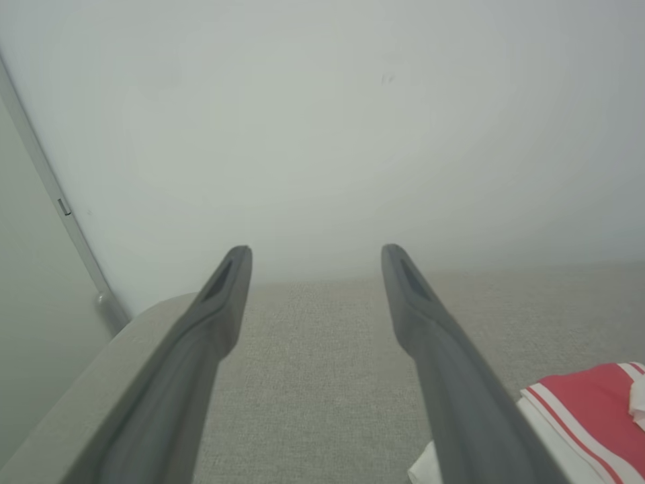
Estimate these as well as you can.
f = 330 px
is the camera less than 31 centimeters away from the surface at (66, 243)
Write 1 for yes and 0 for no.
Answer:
0
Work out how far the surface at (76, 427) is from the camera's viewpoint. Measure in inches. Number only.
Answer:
12.4
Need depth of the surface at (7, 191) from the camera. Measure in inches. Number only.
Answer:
22.0
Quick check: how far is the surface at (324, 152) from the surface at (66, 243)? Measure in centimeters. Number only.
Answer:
56.2
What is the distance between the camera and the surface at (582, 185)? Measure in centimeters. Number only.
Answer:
55.1
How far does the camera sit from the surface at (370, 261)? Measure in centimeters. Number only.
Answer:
66.3
